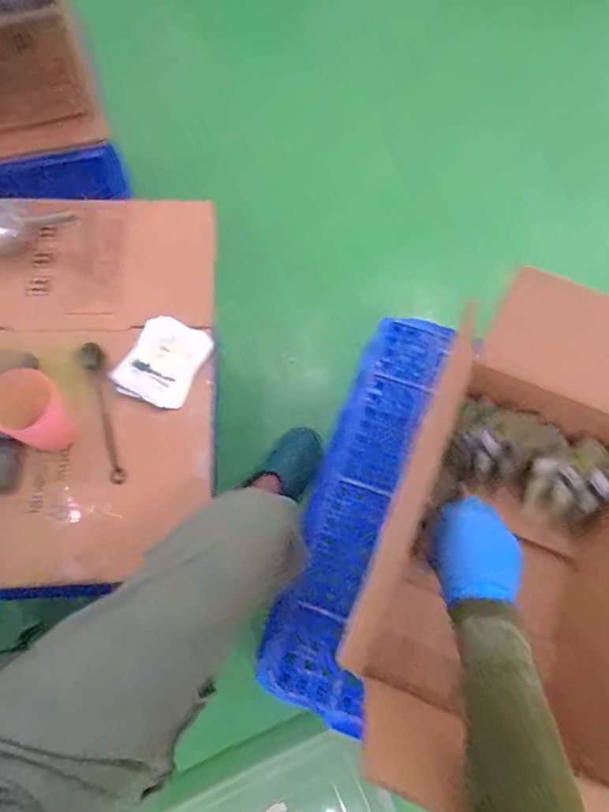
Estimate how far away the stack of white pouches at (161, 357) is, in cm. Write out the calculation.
Opposite edges: (182, 323), (140, 401)
Physical size across the line of sight ≈ 12.9 cm
Size in pixels = √((182 − 140)² + (401 − 323)²) = 89 px
Focal length ≈ 530 px
Distance from the camera = focal length × physical size / size in pixels = 530 × 12.9 / 89 = 76.8 cm
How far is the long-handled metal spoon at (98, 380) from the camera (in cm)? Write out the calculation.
Opposite edges: (88, 342), (125, 481)
Physical size across the line of sight ≈ 19.8 cm
Size in pixels = √((125 − 88)² + (481 − 342)²) = 144 px
Distance from the camera = focal length × physical size / size in pixels = 530 × 19.8 / 144 = 72.9 cm
